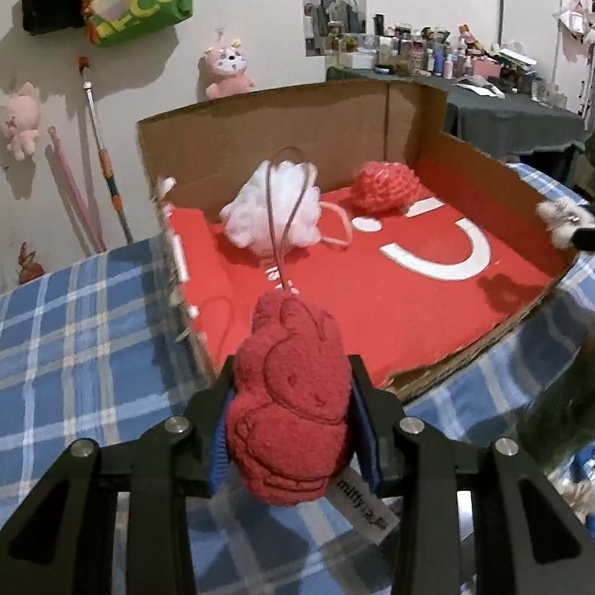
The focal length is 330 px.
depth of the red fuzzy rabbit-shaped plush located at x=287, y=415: 82 mm
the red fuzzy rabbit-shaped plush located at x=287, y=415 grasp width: 33 mm
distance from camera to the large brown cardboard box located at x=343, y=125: 341 mm
